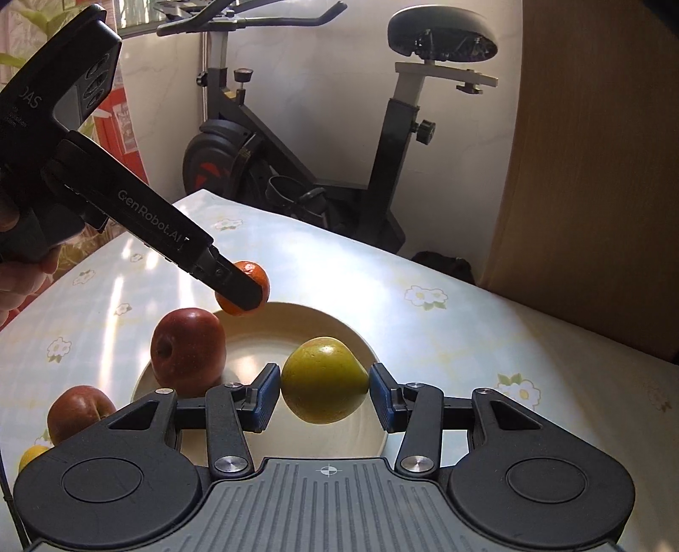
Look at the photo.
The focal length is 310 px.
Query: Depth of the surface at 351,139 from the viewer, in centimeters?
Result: Approximately 93.8 centimeters.
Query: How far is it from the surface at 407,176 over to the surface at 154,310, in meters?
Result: Approximately 0.841 meters.
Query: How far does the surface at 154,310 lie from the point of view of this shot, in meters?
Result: Approximately 0.320 meters.
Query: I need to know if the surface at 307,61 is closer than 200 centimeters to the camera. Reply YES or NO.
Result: YES.
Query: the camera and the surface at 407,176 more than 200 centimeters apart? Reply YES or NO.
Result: NO.
